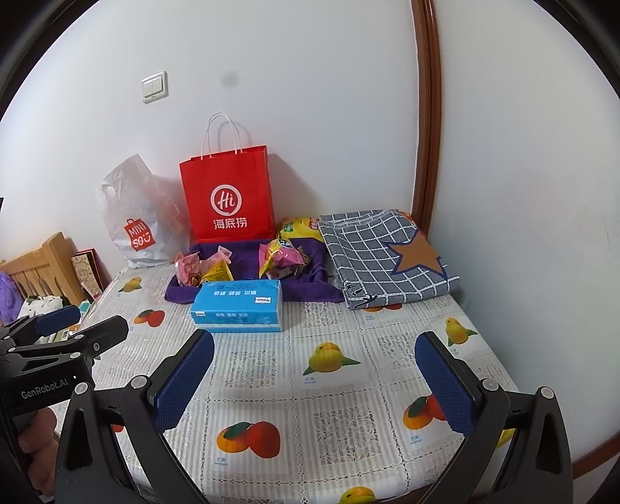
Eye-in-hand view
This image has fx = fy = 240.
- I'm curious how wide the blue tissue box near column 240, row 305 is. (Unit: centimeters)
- 9.2 cm
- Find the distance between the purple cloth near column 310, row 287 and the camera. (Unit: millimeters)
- 457 mm
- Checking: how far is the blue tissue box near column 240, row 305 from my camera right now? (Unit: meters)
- 0.374 m
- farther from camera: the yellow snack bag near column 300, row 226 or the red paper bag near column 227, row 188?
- The yellow snack bag
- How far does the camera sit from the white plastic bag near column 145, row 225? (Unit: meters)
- 0.518 m
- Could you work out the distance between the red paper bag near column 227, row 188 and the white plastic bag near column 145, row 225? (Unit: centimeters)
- 25.2 cm
